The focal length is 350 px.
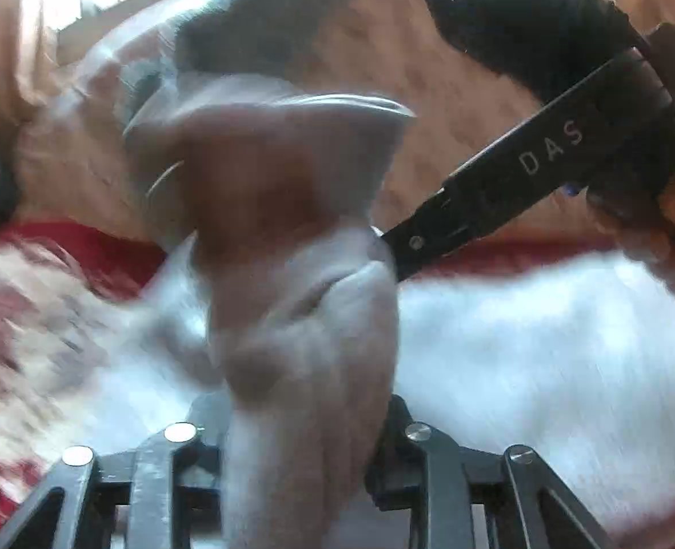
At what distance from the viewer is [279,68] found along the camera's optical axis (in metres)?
0.474

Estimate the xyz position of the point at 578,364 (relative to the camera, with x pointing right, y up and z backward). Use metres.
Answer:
(0.158, -0.057, -0.182)

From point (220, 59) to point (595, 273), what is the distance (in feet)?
1.867

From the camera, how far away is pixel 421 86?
0.477 m

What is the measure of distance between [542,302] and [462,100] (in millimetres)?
380

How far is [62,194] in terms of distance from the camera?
526 mm

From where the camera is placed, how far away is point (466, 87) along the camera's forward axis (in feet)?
1.561

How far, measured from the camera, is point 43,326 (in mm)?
324

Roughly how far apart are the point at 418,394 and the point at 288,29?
0.548m

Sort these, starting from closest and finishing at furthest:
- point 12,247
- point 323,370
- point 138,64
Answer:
point 323,370
point 12,247
point 138,64

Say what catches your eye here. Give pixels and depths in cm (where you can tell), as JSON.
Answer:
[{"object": "pants", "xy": [298, 301]}, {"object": "pale cloth", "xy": [560, 335], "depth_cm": 20.5}, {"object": "tan blanket", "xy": [446, 78], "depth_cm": 47.5}]

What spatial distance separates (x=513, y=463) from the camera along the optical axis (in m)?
0.069

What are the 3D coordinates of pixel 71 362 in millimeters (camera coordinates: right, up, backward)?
(-299, -103, -304)

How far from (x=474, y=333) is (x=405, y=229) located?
0.144 m

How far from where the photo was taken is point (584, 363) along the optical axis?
181 millimetres

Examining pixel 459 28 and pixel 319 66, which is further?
pixel 319 66

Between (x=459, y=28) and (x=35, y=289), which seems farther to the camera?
(x=35, y=289)

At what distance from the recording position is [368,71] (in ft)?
1.576
